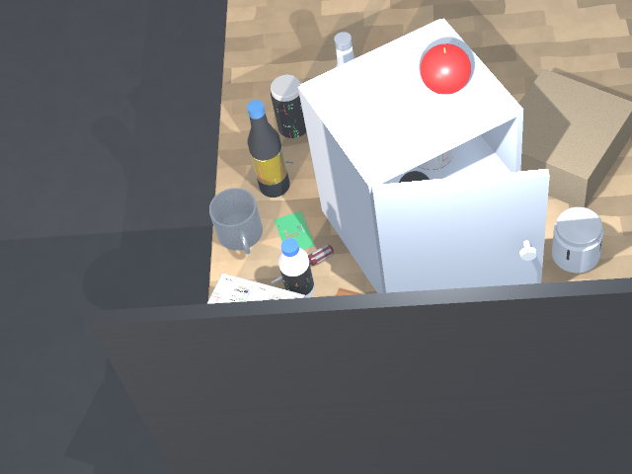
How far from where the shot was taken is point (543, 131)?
2.081 metres

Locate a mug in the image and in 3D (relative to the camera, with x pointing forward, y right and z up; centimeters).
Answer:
(236, 219), at (216.4, -15.1, 3.3)

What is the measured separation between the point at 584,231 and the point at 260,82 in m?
0.772

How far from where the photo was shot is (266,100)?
2332 millimetres

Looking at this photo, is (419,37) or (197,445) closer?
(197,445)

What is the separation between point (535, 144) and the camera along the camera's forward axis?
81.36 inches

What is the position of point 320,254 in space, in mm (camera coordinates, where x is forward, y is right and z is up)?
(2074, 8, -31)

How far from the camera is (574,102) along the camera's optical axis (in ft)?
6.928

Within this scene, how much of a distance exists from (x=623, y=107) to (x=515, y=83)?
0.846 feet

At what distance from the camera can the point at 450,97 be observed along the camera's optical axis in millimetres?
1822

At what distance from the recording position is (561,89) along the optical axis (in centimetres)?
213.3

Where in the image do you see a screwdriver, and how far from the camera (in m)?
(317, 257), 2.072 m

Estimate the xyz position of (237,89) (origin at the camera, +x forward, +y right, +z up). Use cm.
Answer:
(235.9, -16.2, 30.5)

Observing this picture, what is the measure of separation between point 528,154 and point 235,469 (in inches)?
30.64

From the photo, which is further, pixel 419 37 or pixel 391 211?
pixel 419 37

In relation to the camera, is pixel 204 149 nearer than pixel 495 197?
No

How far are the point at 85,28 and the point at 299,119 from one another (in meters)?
1.419

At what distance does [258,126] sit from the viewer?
6.690 ft

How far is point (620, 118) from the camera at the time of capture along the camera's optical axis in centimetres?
207.8
